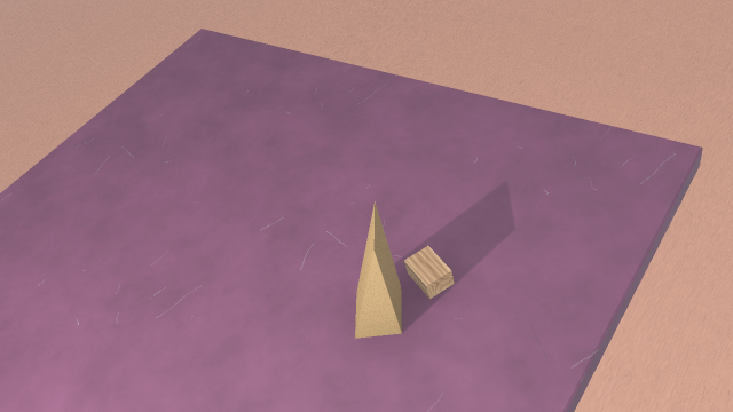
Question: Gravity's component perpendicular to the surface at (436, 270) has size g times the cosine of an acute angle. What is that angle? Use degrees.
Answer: About 1 deg

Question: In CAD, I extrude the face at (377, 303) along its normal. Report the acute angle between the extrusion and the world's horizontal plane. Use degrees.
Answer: About 0 deg

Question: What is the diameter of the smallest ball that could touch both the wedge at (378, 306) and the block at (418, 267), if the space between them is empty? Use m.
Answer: About 0.013 metres

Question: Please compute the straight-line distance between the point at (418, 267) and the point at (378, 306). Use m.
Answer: About 0.070 metres

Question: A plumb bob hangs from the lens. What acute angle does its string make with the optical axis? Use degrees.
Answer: About 45 deg

